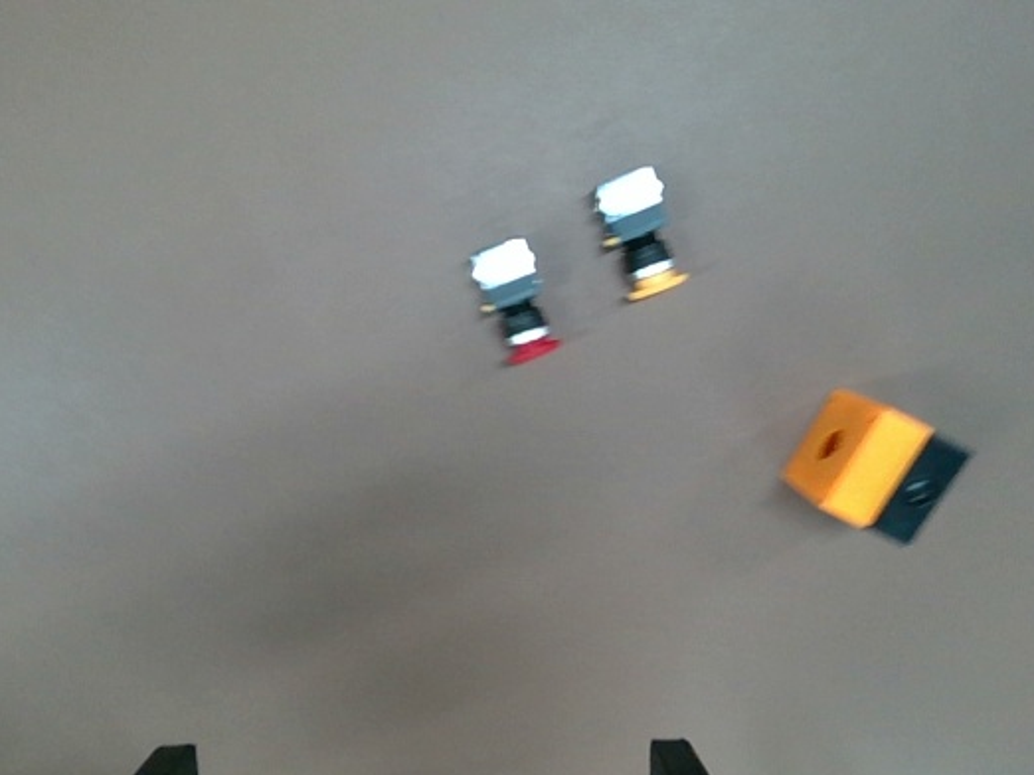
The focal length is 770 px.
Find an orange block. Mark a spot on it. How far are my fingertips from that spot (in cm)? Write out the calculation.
Where the fingertips would meet: pixel (424, 756), depth: about 16.4 cm
Orange block: pixel (859, 449), depth: about 47.1 cm
Ahead = object depth - fingertip depth = 47.1 - 16.4 = 30.7 cm
Right of the fingertips: about 24.8 cm
Down from the fingertips: about -7.7 cm
Distance = sqrt(ahead^2 + right^2 + down^2) = sqrt(30.7^2 + 24.8^2 + (-7.7)^2) = 40.2 cm
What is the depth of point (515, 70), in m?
0.483
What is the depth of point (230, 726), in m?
0.623
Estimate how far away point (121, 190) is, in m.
0.510
